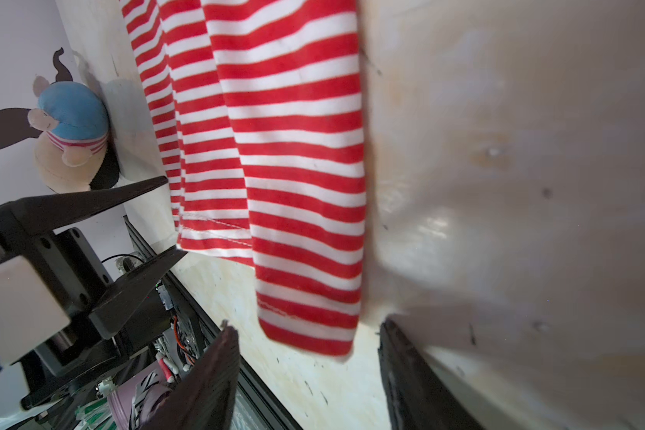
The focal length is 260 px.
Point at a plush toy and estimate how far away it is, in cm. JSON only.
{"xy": [75, 156], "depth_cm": 36.7}
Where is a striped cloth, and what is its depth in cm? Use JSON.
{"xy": [245, 39], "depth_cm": 8.8}
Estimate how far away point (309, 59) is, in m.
0.075
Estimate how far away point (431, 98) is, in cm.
6.4
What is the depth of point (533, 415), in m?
0.068
